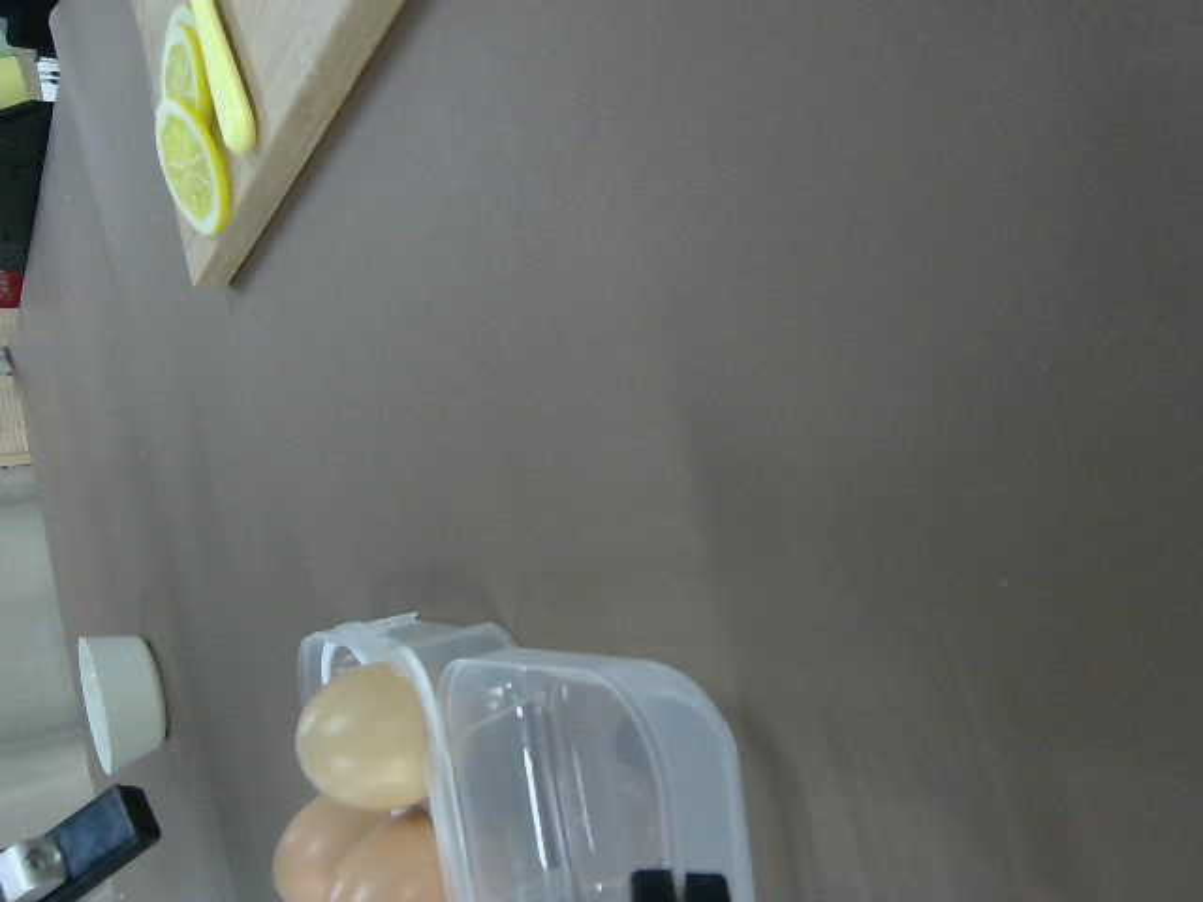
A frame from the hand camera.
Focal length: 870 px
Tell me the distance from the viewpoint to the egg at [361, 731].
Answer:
24.4 cm
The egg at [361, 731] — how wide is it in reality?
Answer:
3.9 cm
